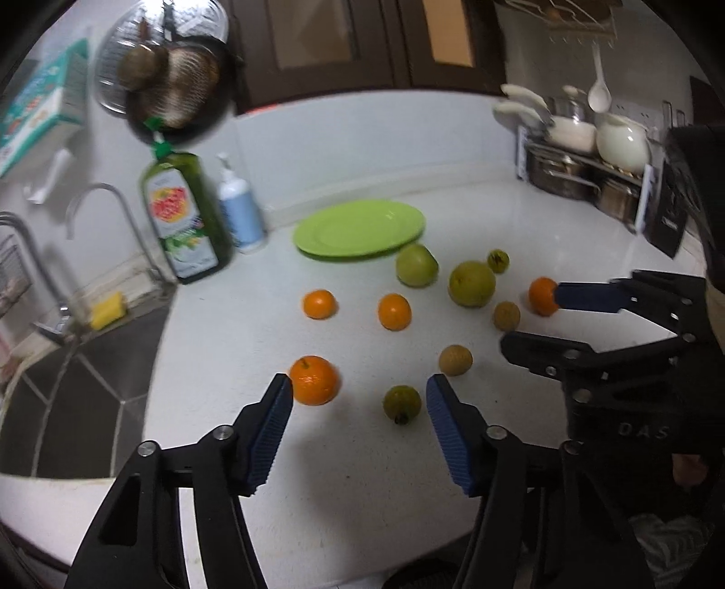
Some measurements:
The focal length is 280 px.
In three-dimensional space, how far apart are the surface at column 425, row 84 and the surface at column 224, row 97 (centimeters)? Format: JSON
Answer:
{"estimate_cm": 47.7}
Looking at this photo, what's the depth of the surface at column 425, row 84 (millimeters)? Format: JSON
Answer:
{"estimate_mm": 517}
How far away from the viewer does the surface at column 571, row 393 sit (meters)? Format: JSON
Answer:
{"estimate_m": 0.080}
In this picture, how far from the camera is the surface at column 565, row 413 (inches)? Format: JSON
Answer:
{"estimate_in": 6.7}
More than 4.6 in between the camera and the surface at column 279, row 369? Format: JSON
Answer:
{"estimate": true}
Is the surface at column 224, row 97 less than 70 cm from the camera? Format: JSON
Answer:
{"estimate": true}
